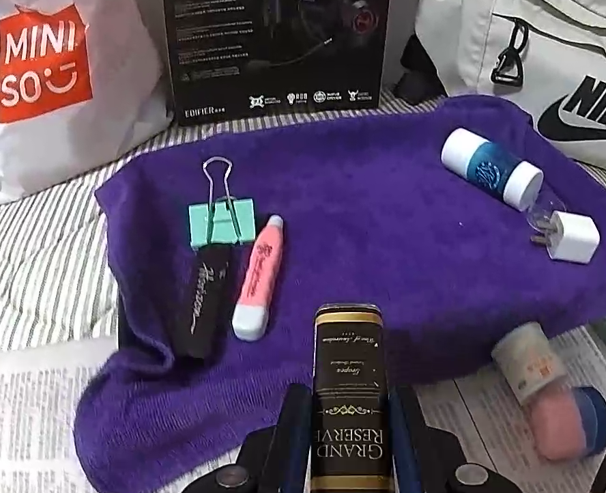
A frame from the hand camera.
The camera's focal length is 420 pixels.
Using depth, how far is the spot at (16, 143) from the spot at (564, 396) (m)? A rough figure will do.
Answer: 0.41
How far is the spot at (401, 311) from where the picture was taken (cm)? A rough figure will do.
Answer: 22
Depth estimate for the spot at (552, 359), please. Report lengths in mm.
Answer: 163
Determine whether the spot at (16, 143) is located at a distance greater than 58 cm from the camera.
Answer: nope
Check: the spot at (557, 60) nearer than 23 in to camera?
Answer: yep
